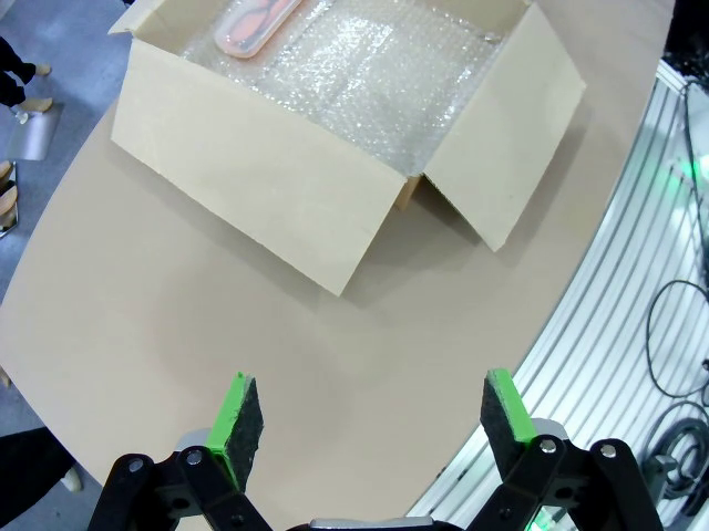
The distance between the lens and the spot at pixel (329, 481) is 39cm.
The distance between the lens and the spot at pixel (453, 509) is 50cm.
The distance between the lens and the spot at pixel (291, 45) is 42cm.
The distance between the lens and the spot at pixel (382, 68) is 42cm.
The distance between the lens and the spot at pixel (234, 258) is 41cm.
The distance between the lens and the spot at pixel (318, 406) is 40cm.
